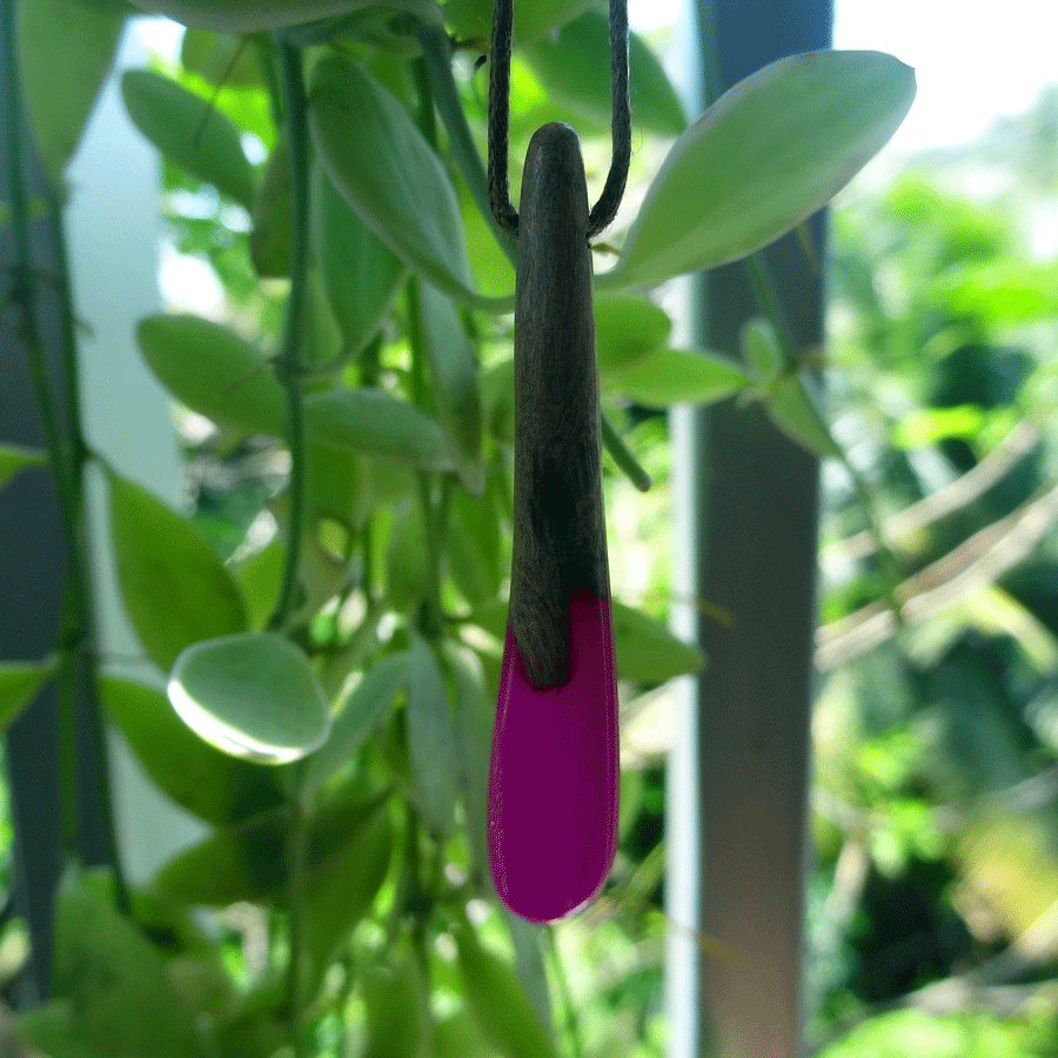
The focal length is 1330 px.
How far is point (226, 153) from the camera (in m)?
0.172
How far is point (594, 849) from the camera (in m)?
0.106
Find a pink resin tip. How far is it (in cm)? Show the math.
Pixel: (557, 774)
Edge pixels: (538, 922), (581, 590)
Span in pixels = sqrt((581 - 538)**2 + (922 - 590)**2) = 335 px
True span ~ 2.6 cm
Depth = focal length * true span / span in pixels = 1330 * 2.6 / 335 = 10.3 cm
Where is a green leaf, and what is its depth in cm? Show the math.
Pixel: (763, 161)
Edge pixels: (601, 283), (897, 60)
Span in pixels = sqrt((897 - 601)**2 + (283 - 60)**2) = 371 px
True span ~ 3.1 cm
Depth = focal length * true span / span in pixels = 1330 * 3.1 / 371 = 11.1 cm
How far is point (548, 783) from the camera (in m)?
0.105
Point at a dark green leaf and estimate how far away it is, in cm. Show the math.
Pixel: (389, 175)
Edge pixels: (319, 62), (483, 307)
Span in pixels = sqrt((483 - 319)**2 + (307 - 62)**2) = 295 px
True span ~ 2.8 cm
Depth = focal length * true span / span in pixels = 1330 * 2.8 / 295 = 12.6 cm
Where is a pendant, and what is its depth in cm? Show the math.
Pixel: (553, 569)
Edge pixels: (553, 916), (558, 128)
Span in pixels = sqrt((558 - 553)**2 + (916 - 128)**2) = 788 px
True span ~ 6.1 cm
Depth = focal length * true span / span in pixels = 1330 * 6.1 / 788 = 10.3 cm
